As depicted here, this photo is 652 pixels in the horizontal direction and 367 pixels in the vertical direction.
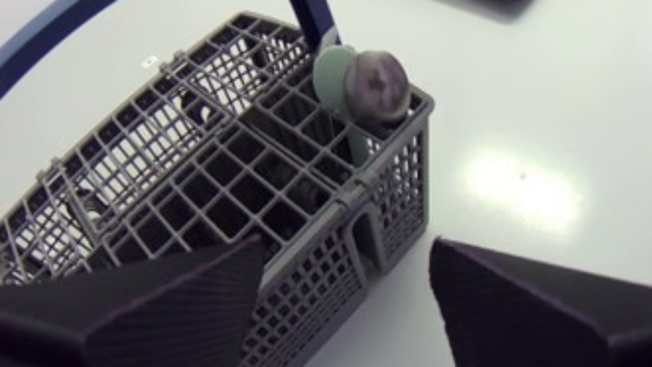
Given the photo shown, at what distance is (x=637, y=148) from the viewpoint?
0.285 meters

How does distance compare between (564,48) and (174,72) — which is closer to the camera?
(174,72)

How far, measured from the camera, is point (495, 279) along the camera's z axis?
69 mm

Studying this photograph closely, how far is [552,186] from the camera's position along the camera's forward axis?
287mm

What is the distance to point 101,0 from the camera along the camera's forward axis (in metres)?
0.127

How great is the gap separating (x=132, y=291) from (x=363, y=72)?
14.2 centimetres

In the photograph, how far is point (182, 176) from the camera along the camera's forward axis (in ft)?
0.661

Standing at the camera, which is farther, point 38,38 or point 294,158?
point 294,158

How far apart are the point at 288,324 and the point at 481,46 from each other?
0.984 ft

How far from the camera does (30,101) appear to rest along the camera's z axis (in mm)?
484

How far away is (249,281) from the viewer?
103 mm

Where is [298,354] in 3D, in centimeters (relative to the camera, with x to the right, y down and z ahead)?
(-1.6, 9.6, 23.9)

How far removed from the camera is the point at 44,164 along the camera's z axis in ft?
1.339

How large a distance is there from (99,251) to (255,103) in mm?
104

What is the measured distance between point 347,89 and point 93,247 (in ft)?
0.454

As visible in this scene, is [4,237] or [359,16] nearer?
[4,237]

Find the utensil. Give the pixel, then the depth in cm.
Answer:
(361,89), 18.1 cm

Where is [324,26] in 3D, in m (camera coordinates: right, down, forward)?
(-0.001, -0.078, 0.212)
